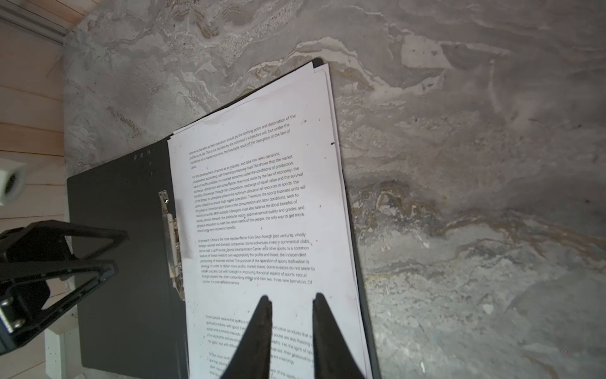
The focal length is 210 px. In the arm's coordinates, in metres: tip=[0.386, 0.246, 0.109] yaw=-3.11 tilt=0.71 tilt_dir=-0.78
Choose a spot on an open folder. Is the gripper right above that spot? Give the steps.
Open folder: at (131, 312)
Going straight down, the gripper lands at: (342, 255)
Error right in the image ≈ -0.325 m
Error up in the image ≈ -0.124 m
Image right, in the arm's axes = (cos(yaw), sin(yaw)) = (cos(-3.11), sin(-3.11)) = (-1.000, -0.032)
Image up, in the arm's axes = (-sin(yaw), cos(yaw)) = (0.032, -1.000)
Move = error right × image right + error up × image up = -0.325 × (-1.000, -0.032) + (-0.124) × (0.032, -1.000) = (0.321, 0.134) m
Goal = tip + move = (0.386, 0.246) + (0.321, 0.134) = (0.707, 0.380) m
Distance to move = √(0.321² + 0.134²) = 0.348 m
Lined up (within 0.02 m)? 0.348 ≥ 0.02, so no
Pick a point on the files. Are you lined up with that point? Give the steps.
Files: at (262, 197)
Going straight down, the gripper lands at: (342, 255)
Error right in the image ≈ -0.080 m
Error up in the image ≈ 0.044 m
Image right, in the arm's axes = (cos(yaw), sin(yaw)) = (cos(-3.11), sin(-3.11)) = (-1.000, -0.032)
Image up, in the arm's axes = (-sin(yaw), cos(yaw)) = (0.032, -1.000)
Move = error right × image right + error up × image up = -0.080 × (-1.000, -0.032) + 0.044 × (0.032, -1.000) = (0.081, -0.041) m
Goal = tip + move = (0.386, 0.246) + (0.081, -0.041) = (0.467, 0.205) m
Distance to move = √(0.081² + (-0.041)²) = 0.091 m
Lined up (within 0.02 m)? 0.091 ≥ 0.02, so no
